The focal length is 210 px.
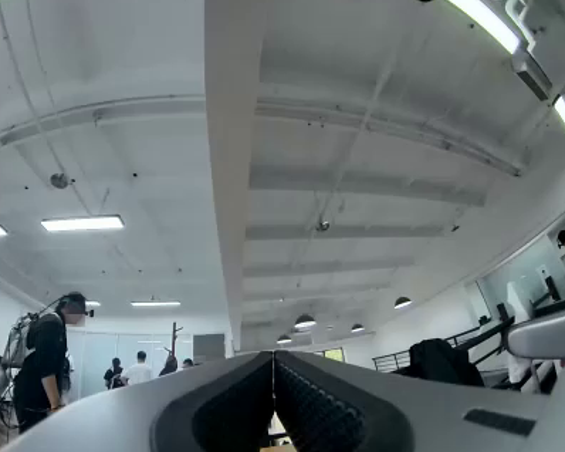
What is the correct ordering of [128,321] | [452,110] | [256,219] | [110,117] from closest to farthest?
1. [110,117]
2. [452,110]
3. [256,219]
4. [128,321]

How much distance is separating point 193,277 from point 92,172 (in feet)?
11.609

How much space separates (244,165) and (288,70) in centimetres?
134.5

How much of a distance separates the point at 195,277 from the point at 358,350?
6573mm

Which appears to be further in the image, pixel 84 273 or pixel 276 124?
pixel 84 273

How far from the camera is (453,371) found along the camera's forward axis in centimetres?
108.9

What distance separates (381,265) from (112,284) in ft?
25.692

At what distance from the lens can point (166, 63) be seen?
60.76 inches

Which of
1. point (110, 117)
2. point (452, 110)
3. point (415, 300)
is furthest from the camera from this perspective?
point (415, 300)

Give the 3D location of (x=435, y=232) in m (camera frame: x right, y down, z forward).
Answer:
(4.193, 0.094, 5.253)

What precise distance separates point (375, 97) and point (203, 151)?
2.117m

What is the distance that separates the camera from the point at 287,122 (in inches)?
98.09

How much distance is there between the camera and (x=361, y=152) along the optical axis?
2.981 meters

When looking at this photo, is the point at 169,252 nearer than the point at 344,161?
No

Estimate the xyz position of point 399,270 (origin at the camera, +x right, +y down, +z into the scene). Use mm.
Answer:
(3948, 1435, 6634)

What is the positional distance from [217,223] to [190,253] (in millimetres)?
3338

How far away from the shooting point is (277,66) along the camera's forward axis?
177.3 cm

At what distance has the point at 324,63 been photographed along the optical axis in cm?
179.4

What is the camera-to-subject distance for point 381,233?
15.804ft

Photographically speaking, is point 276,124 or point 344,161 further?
point 344,161

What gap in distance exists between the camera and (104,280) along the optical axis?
15.261 ft

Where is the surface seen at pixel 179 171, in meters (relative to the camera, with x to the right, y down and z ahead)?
(-1.422, -0.787, 2.805)

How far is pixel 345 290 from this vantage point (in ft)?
22.218
